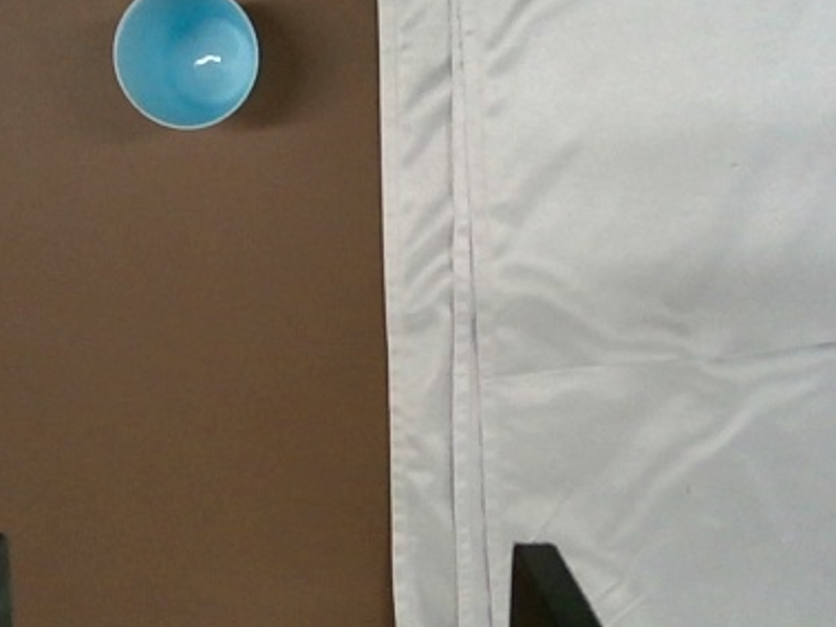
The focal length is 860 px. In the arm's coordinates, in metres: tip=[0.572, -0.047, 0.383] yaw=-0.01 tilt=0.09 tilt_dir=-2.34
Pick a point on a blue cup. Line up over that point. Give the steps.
Blue cup: at (184, 40)
Where the gripper would land: (336, 264)
Gap right in the image ≈ -0.090 m
Gap up in the image ≈ 0.141 m
Image right, in the arm's axes = (cos(yaw), sin(yaw)) = (cos(-0.01), sin(-0.01)) = (1.000, -0.010)
Image up, in the arm's axes = (-sin(yaw), cos(yaw)) = (0.010, 1.000)
Move = gap right × image right + gap up × image up = -0.090 × (1.000, -0.010) + 0.141 × (0.010, 1.000) = (-0.089, 0.142) m
Target = tip + move = (0.572, -0.047) + (-0.089, 0.142) = (0.483, 0.095) m
Distance to move = √((-0.089)² + 0.142²) = 0.168 m
Lined up before the move (within 0.02 m)? 0.168 ≥ 0.02, so no
